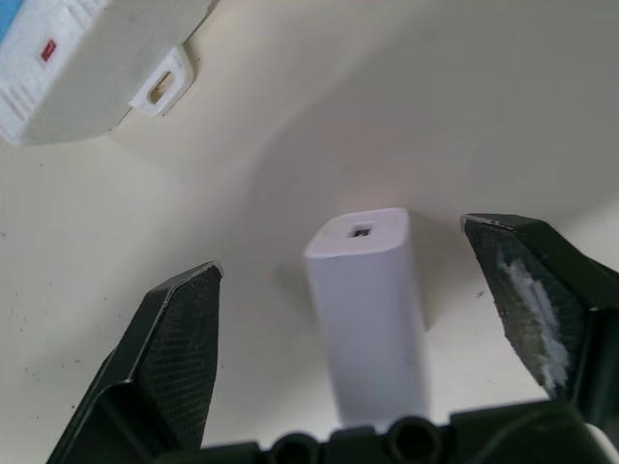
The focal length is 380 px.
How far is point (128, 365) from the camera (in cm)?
6.4
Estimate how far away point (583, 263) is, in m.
0.066
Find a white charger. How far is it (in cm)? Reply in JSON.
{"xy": [360, 255], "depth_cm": 8.4}
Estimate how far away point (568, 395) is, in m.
0.065
